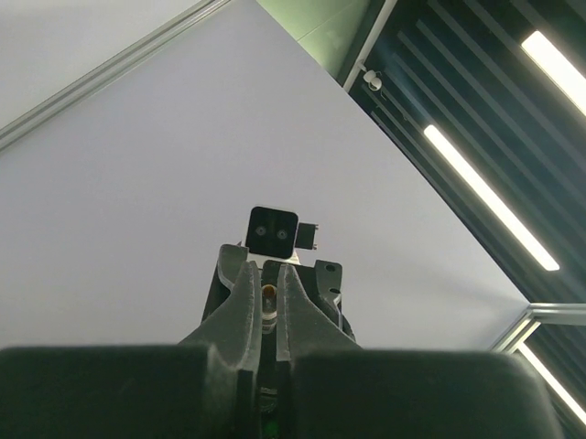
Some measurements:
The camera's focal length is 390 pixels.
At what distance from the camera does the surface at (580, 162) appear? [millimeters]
2217 mm.
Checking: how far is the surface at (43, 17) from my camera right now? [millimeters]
683 mm.
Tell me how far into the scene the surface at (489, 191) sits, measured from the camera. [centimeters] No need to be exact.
268 cm.
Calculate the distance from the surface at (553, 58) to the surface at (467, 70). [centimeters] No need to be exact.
67 cm.
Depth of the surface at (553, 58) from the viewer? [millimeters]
1814 mm.
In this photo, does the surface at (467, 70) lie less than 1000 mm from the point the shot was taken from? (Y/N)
N.
